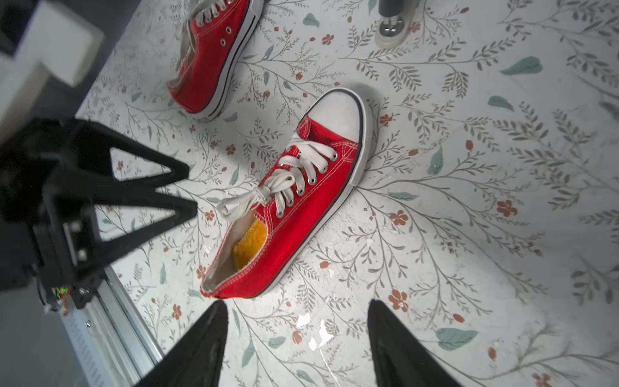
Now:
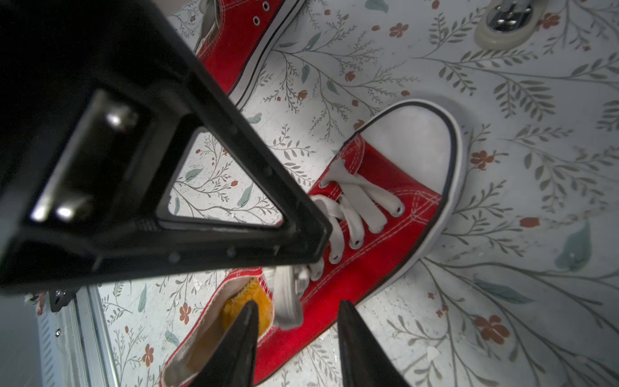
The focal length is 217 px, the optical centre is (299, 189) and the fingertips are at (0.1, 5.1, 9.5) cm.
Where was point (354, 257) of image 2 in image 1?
[313, 191]
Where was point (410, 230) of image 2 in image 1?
[343, 168]
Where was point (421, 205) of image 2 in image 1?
[347, 151]
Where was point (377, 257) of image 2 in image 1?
[326, 188]
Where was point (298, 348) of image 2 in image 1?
[288, 258]
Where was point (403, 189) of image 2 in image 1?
[335, 143]
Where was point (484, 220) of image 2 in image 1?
[390, 157]
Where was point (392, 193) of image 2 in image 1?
[329, 146]
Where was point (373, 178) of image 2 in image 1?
[317, 140]
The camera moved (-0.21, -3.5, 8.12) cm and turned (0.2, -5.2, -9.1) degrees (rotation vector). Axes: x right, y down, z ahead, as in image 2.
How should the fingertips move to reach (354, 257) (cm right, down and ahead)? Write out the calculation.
In image 1: (313, 191)
Lens distortion: small
Corrected for the turn = (313, 191) rotated by (-0.2, 5.2, 9.1) degrees = (332, 196)
Disparity in y = 196 - 257 = -61 px
Pixels from centre = 196 - 189 = 7 px
Depth = (focal length * move down - pixels from centre * move ahead) / disparity = (217 * (-3.5) - 7 * 8.12) / (-61) = (-759.5 - 56.84) / (-61) = -816.34 / (-61) = 13.4 cm
Right of the camera: about 3.4 cm
Down from the camera: about 3.9 cm
Offset = (right, down, depth) - fingertips = (3.4, 3.9, 13.4) - (0.1, 5.1, 9.5) = (3.3, -1.2, 3.9) cm
Between the fingers? no
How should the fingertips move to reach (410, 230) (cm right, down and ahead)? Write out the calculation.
In image 1: (343, 168)
Lens distortion: small, but non-square pixels can throw off triangulation
Depth by eye: about 13.5 cm
Right of the camera: about 6.9 cm
Down from the camera: about 2.4 cm
Offset = (right, down, depth) - fingertips = (6.9, 2.4, 13.5) - (0.1, 5.1, 9.5) = (6.8, -2.7, 4.0) cm
Between the fingers? no
